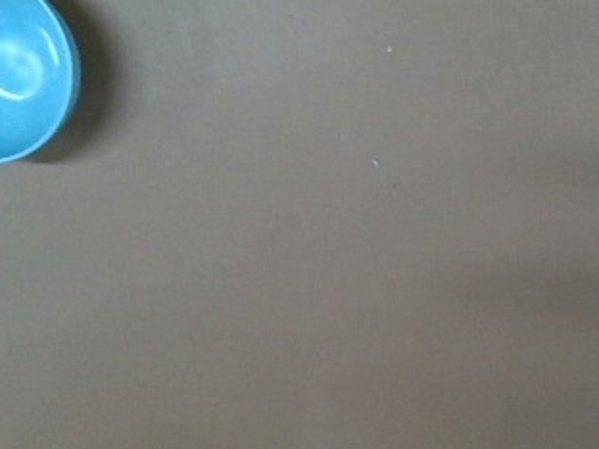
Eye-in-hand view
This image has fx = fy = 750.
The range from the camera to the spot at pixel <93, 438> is 64.9 cm.
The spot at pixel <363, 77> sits 55.8 cm from the camera.
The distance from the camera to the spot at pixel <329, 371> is 60.7 cm.
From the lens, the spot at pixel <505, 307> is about 57.4 cm away.
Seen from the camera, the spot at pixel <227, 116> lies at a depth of 57.9 cm.
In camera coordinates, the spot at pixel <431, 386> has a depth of 59.6 cm.
